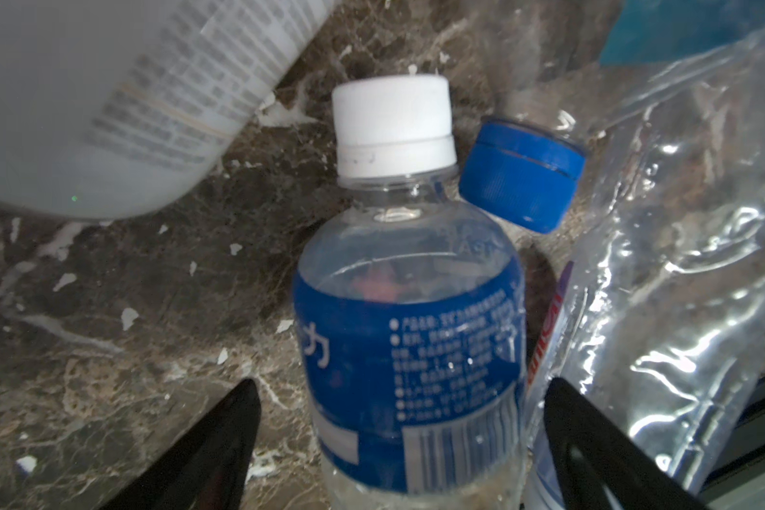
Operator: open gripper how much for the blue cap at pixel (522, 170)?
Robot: 2.8 cm wide.
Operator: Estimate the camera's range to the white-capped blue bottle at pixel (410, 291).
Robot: 6.7 cm or so.
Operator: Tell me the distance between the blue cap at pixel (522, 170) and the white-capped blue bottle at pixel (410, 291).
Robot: That's roughly 4.0 cm.
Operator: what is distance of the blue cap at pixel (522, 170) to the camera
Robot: Approximately 8.1 cm.
